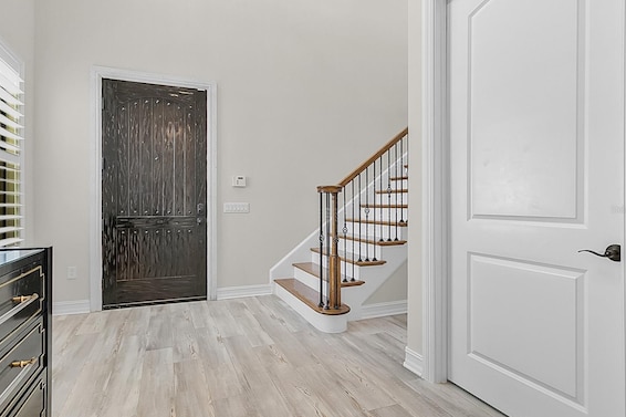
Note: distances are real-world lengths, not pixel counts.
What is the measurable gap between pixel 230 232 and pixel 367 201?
164 cm

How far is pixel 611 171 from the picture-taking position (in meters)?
1.48

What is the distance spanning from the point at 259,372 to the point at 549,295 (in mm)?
1639

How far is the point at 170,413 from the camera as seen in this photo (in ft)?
6.23

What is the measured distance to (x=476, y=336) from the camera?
2.08 metres

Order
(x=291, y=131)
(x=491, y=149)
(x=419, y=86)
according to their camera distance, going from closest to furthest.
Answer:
(x=491, y=149) → (x=419, y=86) → (x=291, y=131)

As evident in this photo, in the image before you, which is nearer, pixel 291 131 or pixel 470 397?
pixel 470 397

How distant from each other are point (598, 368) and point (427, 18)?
75.3 inches

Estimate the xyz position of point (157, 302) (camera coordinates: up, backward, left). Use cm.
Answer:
(-96, -390, 160)

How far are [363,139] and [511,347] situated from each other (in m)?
3.35

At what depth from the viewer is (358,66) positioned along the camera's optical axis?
4825 millimetres

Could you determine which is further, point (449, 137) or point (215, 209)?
point (215, 209)

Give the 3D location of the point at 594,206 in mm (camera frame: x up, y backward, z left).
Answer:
(8, -1538, -1080)

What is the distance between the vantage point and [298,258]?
14.7ft

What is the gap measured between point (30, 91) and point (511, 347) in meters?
4.09

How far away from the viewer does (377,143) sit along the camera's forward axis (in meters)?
4.93

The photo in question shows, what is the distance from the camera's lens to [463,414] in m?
1.93

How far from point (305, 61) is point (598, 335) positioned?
3918mm

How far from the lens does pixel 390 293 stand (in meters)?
3.68

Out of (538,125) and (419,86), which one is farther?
(419,86)

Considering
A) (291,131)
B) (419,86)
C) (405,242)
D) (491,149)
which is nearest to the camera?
(491,149)

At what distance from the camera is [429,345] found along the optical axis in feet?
7.42

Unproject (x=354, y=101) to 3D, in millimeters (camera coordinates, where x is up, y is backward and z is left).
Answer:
(1322, -4802, -506)
